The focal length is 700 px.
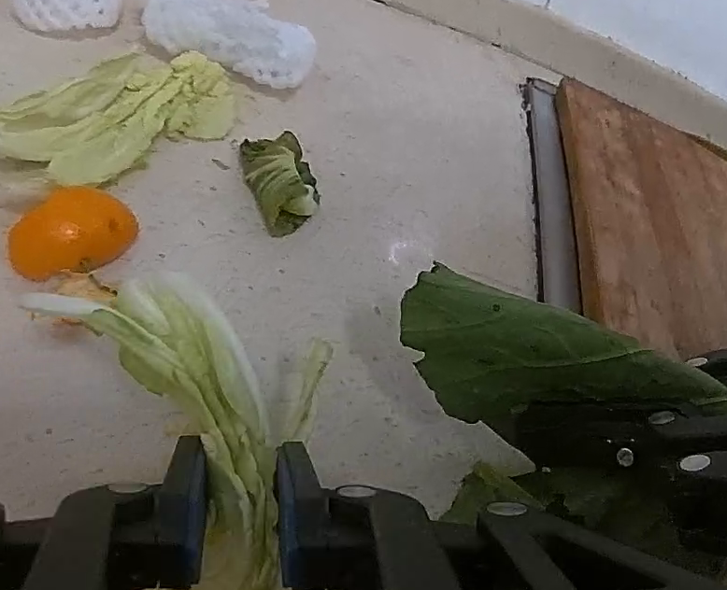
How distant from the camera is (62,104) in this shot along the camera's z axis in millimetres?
258

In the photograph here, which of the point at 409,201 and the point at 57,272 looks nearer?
the point at 57,272

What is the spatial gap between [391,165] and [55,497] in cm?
22.8

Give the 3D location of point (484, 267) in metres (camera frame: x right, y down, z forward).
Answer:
(0.054, -0.012, 0.306)

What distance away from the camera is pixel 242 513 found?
14.1cm

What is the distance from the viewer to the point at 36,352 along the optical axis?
0.20 meters

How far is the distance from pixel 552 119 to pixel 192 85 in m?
0.23

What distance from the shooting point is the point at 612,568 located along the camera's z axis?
0.08 metres

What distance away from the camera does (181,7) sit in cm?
32.2

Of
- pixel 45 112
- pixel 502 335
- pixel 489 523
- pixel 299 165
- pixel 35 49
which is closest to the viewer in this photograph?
pixel 489 523

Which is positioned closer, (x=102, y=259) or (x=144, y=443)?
(x=144, y=443)

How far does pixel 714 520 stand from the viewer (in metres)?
0.12

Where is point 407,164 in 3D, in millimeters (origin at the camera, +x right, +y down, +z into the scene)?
(23, -65, 347)

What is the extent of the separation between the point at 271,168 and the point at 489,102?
205mm

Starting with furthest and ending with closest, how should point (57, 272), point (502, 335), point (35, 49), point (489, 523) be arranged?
point (35, 49) > point (57, 272) > point (502, 335) > point (489, 523)

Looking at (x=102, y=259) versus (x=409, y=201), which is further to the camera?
(x=409, y=201)

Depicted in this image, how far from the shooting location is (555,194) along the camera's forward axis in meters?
0.36

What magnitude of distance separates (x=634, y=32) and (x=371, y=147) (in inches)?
11.44

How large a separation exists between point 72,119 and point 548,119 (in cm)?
28.9

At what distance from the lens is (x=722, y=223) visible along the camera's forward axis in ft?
1.24

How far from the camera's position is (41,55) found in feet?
1.06

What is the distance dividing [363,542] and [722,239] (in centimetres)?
34.2

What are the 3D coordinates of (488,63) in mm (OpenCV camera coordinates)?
(94, -165, 479)
